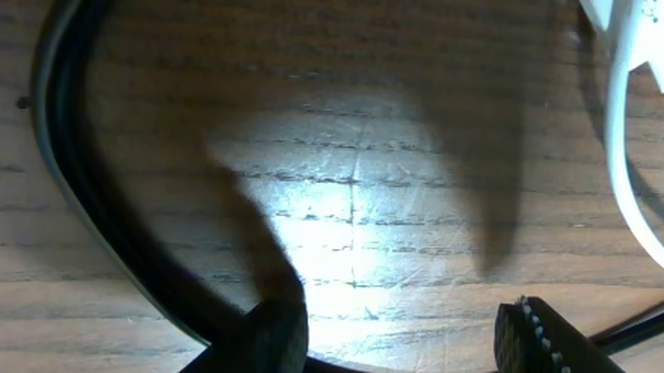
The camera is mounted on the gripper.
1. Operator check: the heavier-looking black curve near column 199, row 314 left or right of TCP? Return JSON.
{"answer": "left"}
